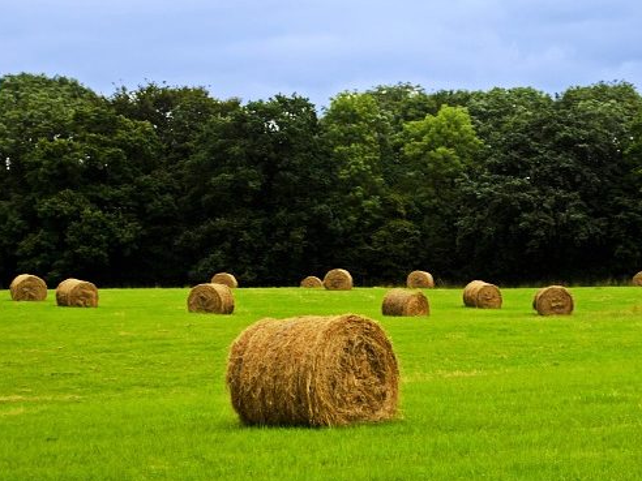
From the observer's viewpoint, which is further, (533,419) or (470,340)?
(470,340)

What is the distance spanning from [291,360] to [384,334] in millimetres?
1764

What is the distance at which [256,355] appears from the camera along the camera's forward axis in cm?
1721

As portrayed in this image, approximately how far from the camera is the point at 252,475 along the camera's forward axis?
13149 millimetres

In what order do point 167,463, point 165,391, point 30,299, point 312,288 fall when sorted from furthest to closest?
point 312,288 > point 30,299 > point 165,391 > point 167,463

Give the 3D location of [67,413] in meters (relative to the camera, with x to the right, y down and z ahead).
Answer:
(-4.07, 2.80, 19.62)

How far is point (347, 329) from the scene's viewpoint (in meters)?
17.5

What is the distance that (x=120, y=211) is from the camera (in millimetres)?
81329

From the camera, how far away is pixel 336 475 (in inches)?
507

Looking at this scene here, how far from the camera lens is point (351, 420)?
56.2 ft

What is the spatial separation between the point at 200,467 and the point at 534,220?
212 ft

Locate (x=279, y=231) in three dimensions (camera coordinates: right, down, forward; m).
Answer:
(-2.74, -0.62, 80.57)

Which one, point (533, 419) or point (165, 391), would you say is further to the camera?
point (165, 391)

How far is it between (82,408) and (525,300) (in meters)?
33.8

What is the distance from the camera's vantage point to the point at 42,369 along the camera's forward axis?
86.8ft

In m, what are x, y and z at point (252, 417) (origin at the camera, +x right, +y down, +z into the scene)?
(-0.98, 2.57, 17.36)

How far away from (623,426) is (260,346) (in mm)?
5324

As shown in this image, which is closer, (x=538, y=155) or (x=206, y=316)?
(x=206, y=316)

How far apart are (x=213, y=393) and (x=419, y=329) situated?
12856mm

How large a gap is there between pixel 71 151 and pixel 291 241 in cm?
1567

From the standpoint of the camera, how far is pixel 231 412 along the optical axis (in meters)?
18.9

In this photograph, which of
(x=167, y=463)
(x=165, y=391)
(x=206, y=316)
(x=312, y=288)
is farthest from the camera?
(x=312, y=288)

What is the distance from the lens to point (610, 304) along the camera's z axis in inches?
1883
